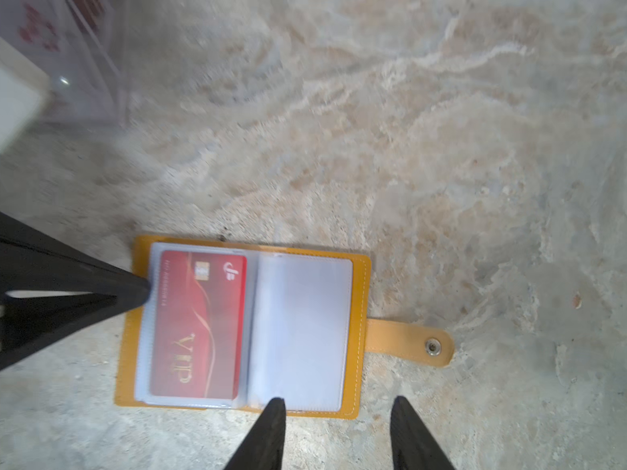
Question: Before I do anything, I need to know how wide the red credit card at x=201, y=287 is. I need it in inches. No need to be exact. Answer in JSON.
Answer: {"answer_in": 2}

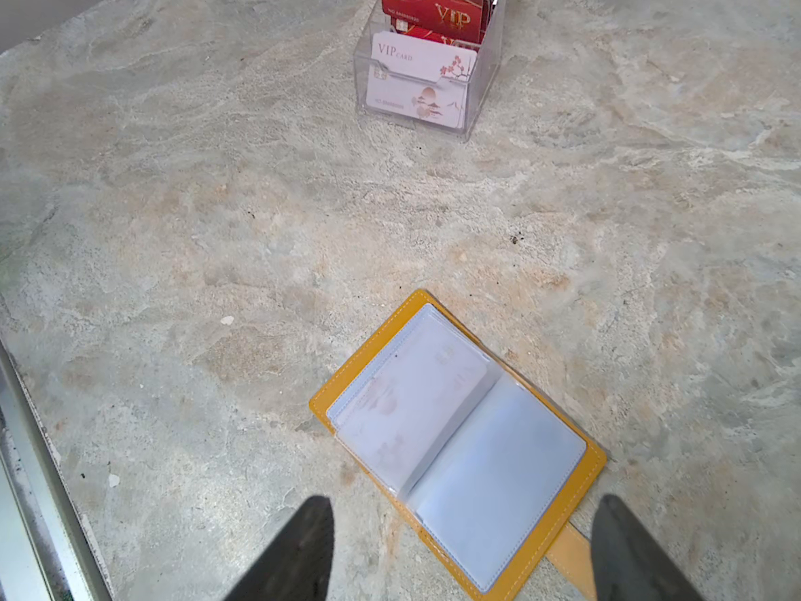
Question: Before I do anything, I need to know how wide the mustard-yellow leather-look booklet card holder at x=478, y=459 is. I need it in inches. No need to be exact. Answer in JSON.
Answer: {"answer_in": 4}

